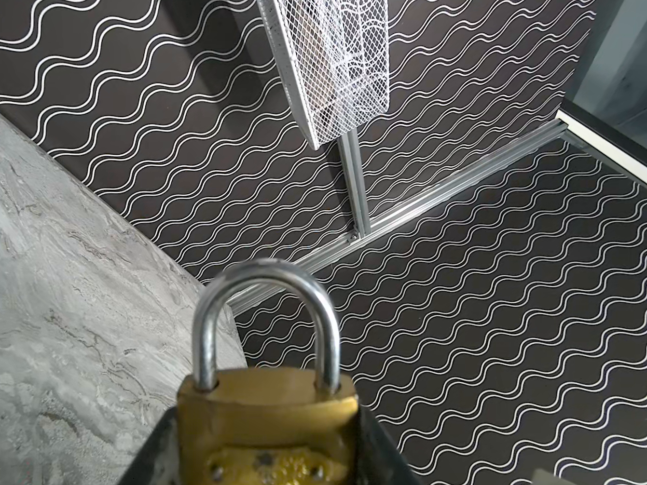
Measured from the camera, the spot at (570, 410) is 63.4 centimetres away.
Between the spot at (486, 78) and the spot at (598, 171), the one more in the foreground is the spot at (486, 78).
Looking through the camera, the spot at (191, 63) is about 41.1 centimetres away.
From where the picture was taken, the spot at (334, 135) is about 43.4 centimetres away.
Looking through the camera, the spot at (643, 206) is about 79.1 centimetres away.
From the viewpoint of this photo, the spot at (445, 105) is 71.4 centimetres away.
